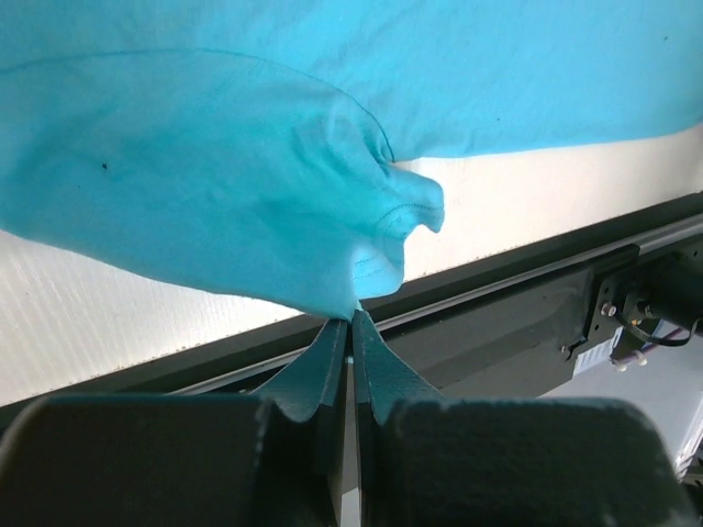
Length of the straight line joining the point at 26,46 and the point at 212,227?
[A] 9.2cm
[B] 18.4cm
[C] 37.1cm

[A] 9.2cm

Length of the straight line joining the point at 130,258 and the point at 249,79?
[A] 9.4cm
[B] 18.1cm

[A] 9.4cm

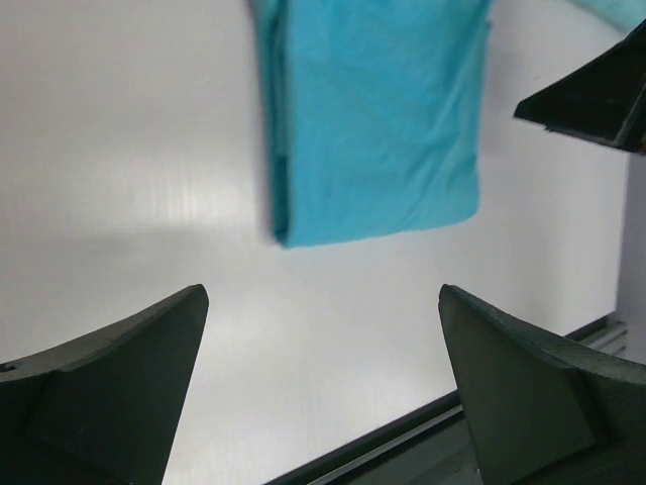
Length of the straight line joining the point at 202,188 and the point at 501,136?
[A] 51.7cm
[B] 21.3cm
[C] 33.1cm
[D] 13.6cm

[C] 33.1cm

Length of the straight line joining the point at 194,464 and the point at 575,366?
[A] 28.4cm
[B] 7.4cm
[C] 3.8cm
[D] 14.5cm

[A] 28.4cm

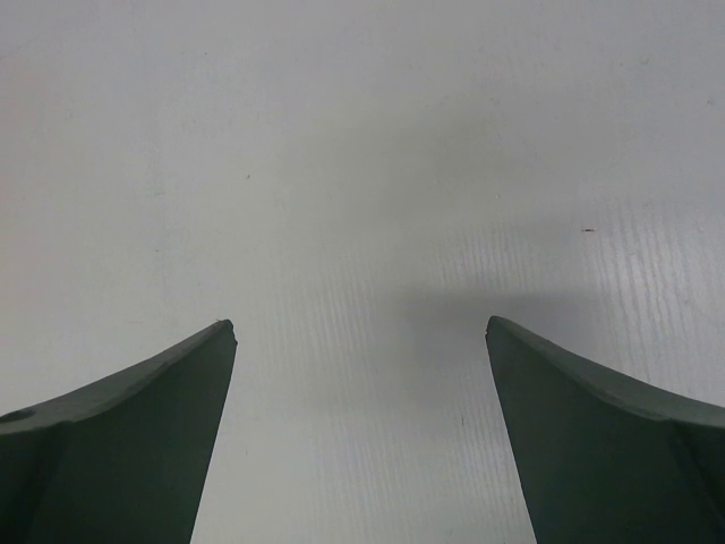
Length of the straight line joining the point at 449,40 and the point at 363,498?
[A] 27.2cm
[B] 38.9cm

[A] 27.2cm

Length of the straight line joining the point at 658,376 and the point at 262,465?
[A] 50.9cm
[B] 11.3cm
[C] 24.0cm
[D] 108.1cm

[C] 24.0cm

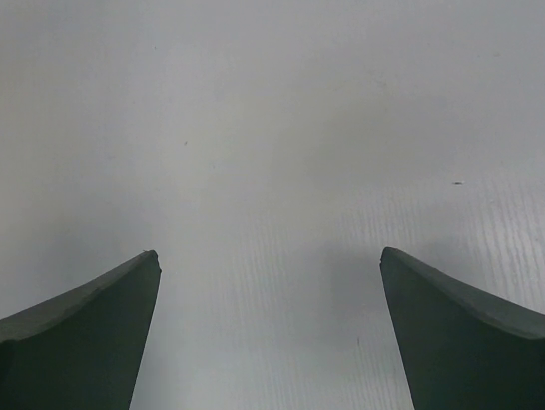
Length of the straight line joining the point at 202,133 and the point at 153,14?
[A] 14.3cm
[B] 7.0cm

[A] 14.3cm

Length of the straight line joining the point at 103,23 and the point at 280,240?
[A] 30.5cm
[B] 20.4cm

[A] 30.5cm

